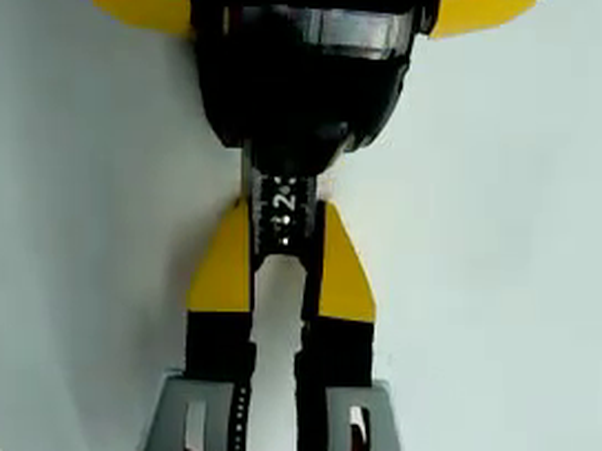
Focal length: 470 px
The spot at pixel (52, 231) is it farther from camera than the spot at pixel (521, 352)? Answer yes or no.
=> no
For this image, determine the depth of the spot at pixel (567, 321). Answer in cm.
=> 22.7
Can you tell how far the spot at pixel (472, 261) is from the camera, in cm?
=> 20.5
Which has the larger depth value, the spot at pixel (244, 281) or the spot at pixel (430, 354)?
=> spot at pixel (430, 354)
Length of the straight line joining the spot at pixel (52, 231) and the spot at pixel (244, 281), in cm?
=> 10.0
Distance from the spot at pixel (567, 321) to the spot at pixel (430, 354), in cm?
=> 8.3
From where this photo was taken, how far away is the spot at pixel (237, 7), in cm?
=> 8.1
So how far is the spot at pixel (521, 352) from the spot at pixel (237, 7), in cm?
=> 23.3
